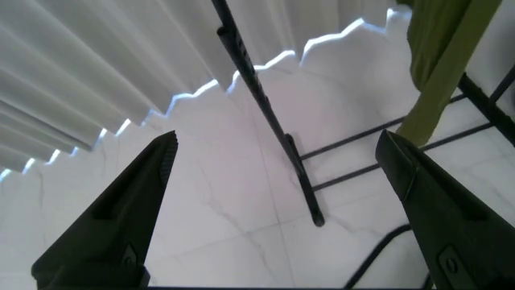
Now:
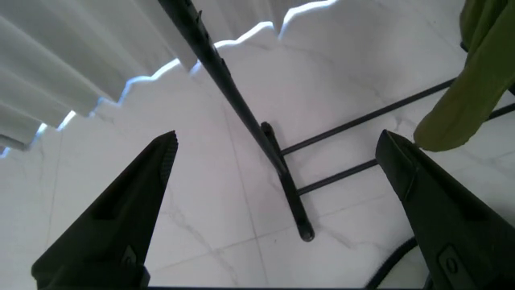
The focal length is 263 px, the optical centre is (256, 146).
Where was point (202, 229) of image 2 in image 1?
[236, 216]
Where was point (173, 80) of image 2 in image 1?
[211, 97]
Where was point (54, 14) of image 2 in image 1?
[128, 48]
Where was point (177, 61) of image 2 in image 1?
[215, 82]
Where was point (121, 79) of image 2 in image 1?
[168, 95]
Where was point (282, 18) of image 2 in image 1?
[303, 47]
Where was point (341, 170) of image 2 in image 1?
[347, 173]
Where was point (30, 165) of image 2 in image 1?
[93, 163]
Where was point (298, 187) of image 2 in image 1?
[312, 185]
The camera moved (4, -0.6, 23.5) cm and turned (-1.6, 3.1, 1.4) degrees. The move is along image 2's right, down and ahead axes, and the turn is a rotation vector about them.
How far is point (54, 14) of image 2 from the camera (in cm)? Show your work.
In image 1: (128, 48)
Lens distortion: small
With the camera's turn undone = (128, 48) rotated by (1.6, -3.1, -1.4) degrees = (106, 40)
Shift in x = 106 - 54 = 52 px
Pixels from centre = 106 - 256 = -150 px
Depth = (focal length · move right - pixels from centre · move ahead) / shift = (263 · 4 - (-150) · 23.5) / 52 = (1052 - (-3525)) / 52 = 4577 / 52 = 88.0 cm
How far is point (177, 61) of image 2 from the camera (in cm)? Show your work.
In image 1: (215, 82)
Lens distortion: small
With the camera's turn undone = (215, 82) rotated by (1.6, -3.1, -1.4) degrees = (198, 75)
Shift in x = 198 - 177 = 21 px
Pixels from centre = 198 - 256 = -58 px
Depth = (focal length · move right - pixels from centre · move ahead) / shift = (263 · 4 - (-58) · 23.5) / 21 = (1052 - (-1363)) / 21 = 2415 / 21 = 115.0 cm
